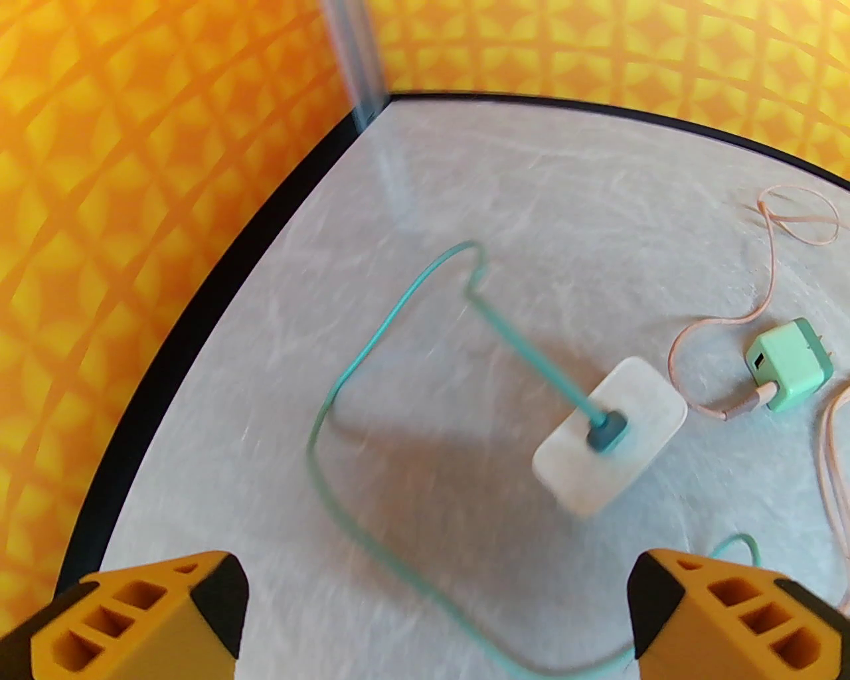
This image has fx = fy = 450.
Shift the hand to face the green plug at pixel [789, 357]: how much over and up or down in metres? Leave out the unit. Use signs: + is right and down.
[0.202, -0.002]
how much further forward from the fingertips to the green plug at pixel [789, 357]
Answer in metres. Leave out the unit.
0.085
